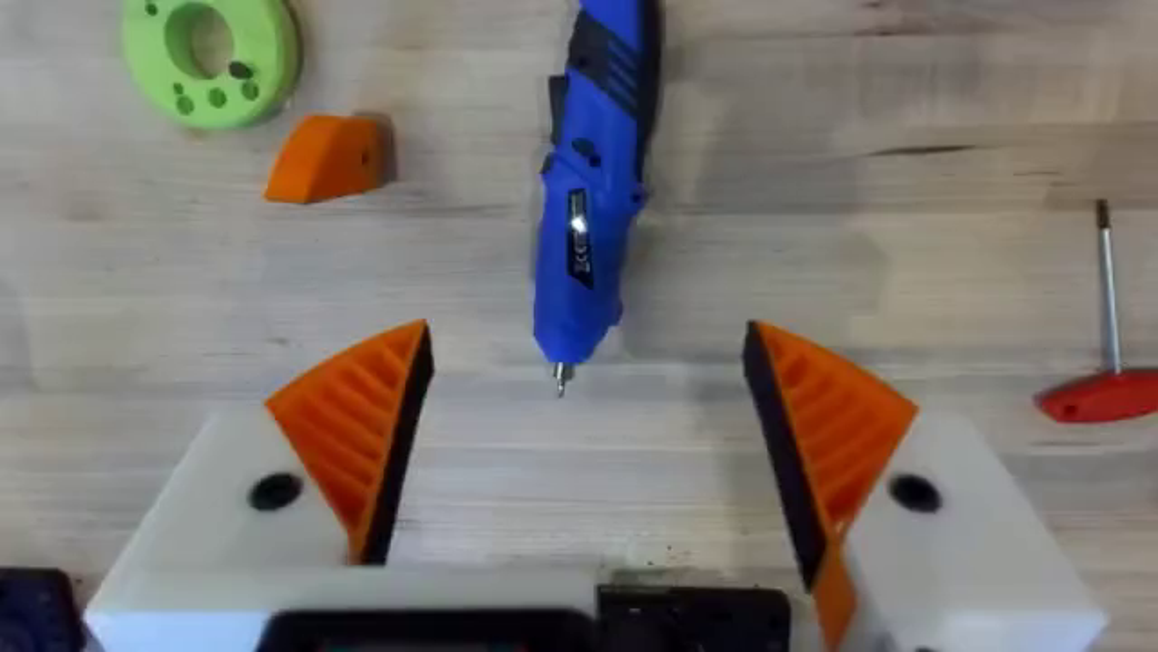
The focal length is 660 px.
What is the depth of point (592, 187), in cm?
33.1
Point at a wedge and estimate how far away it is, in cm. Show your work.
Position in the image: (330, 158)
Edges: (328, 116), (328, 200)
Apparent span = 200 - 116 = 84 px
True span ≈ 4.2 cm
Depth = focal length × true span / apparent span = 660 × 4.2 / 84 = 33.0 cm
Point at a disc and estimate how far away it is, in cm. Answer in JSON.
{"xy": [214, 58], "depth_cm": 36.5}
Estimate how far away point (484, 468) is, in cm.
42.4
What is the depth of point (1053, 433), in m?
0.39
